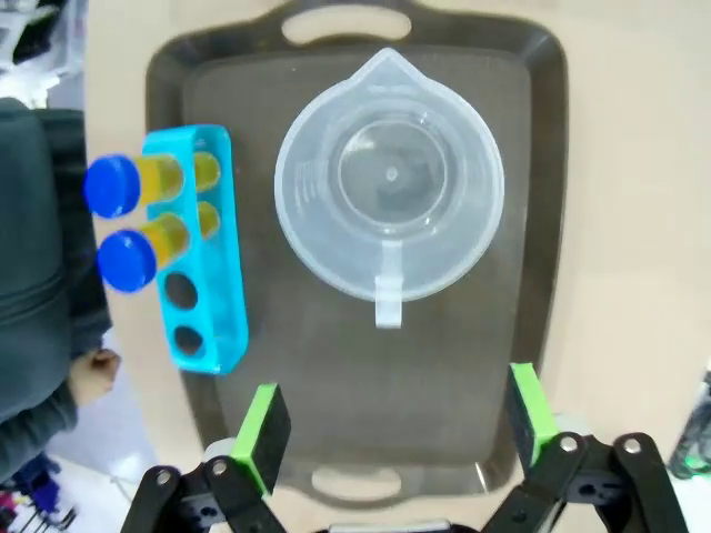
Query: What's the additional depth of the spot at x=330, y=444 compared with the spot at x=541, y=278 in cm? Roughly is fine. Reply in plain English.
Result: My estimate is 9 cm.
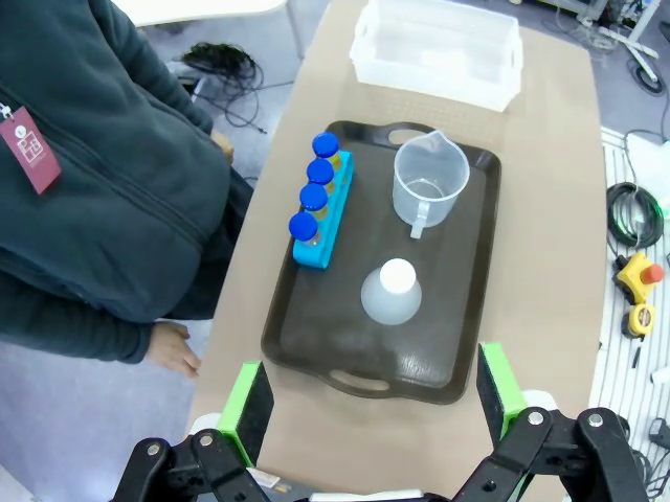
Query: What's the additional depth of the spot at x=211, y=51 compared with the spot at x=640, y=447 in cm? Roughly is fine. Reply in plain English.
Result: My estimate is 118 cm.
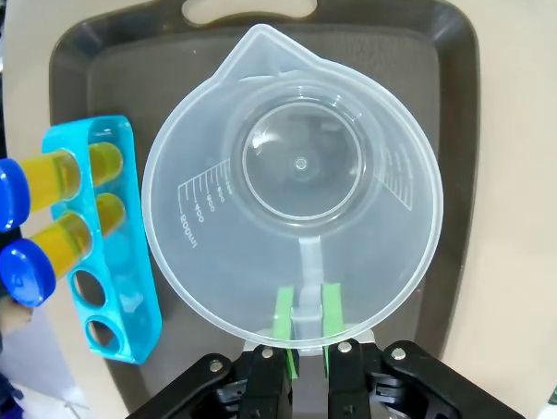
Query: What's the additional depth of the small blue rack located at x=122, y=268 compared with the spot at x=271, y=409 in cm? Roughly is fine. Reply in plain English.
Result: My estimate is 13 cm.
